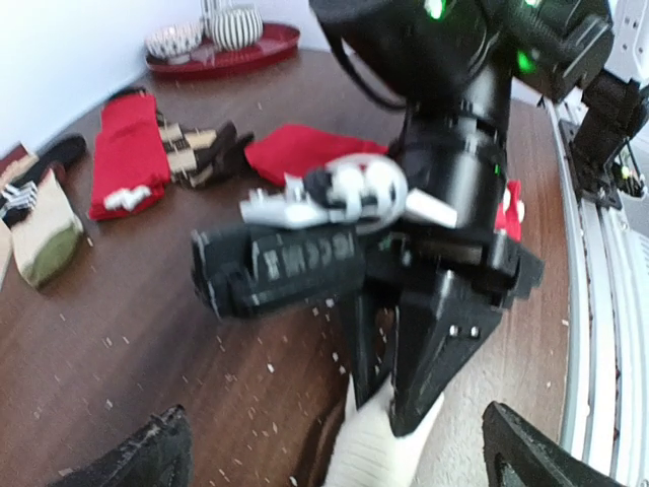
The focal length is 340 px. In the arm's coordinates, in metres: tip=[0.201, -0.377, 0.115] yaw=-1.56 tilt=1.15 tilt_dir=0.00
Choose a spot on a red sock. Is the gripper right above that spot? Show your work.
Red sock: at (129, 151)
Spot straight below the gripper: (335, 457)
Offset right in the image ≈ -0.221 m
Offset up in the image ≈ 0.261 m
Image right, in the arm's axes = (cos(yaw), sin(yaw)) = (cos(-1.56), sin(-1.56)) = (0.011, -1.000)
Image up, in the arm's axes = (-sin(yaw), cos(yaw)) = (1.000, 0.011)
Move = offset right · image right + offset up · image up = -0.221 · (0.011, -1.000) + 0.261 · (1.000, 0.011) = (0.259, 0.224) m
New position = tip + move = (0.201, -0.377) + (0.259, 0.224) = (0.460, -0.153) m
Distance to move = √(0.259² + 0.224²) = 0.342 m
Lined up (within 0.02 m)? 0.342 ≥ 0.02, so no
